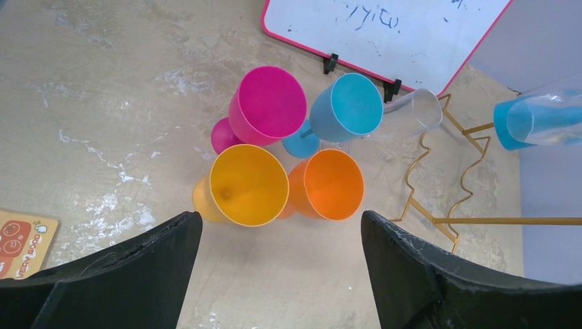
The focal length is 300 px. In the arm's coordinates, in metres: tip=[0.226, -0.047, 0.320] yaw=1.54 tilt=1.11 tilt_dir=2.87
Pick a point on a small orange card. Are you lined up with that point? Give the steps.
Small orange card: pixel (27, 231)
Spot straight below the gripper: (195, 227)
Gap right in the image ≈ -0.186 m
Gap up in the image ≈ -0.007 m
Image right, in the arm's axes = (cos(yaw), sin(yaw)) = (cos(1.54), sin(1.54)) = (0.031, 1.000)
Image up, in the arm's axes = (-sin(yaw), cos(yaw)) = (-1.000, 0.031)
Move = gap right × image right + gap up × image up = -0.186 × (0.031, 1.000) + (-0.007) × (-1.000, 0.031) = (0.001, -0.186) m
Goal = tip + move = (0.226, -0.047) + (0.001, -0.186) = (0.227, -0.233) m
Length of the move = √(0.001² + (-0.186)²) = 0.186 m
Lined up (within 0.02 m)? 0.186 ≥ 0.02, so no
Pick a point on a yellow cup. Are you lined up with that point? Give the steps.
Yellow cup: pixel (241, 193)
Spot straight below the gripper: (195, 227)
Gap right in the image ≈ 0.048 m
Gap up in the image ≈ 0.044 m
Image right, in the arm's axes = (cos(yaw), sin(yaw)) = (cos(1.54), sin(1.54)) = (0.031, 1.000)
Image up, in the arm's axes = (-sin(yaw), cos(yaw)) = (-1.000, 0.031)
Move = gap right × image right + gap up × image up = 0.048 × (0.031, 1.000) + 0.044 × (-1.000, 0.031) = (-0.043, 0.049) m
Goal = tip + move = (0.226, -0.047) + (-0.043, 0.049) = (0.183, 0.002) m
Length of the move = √((-0.043)² + 0.049²) = 0.065 m
Lined up (within 0.02 m)? 0.065 ≥ 0.02, so no
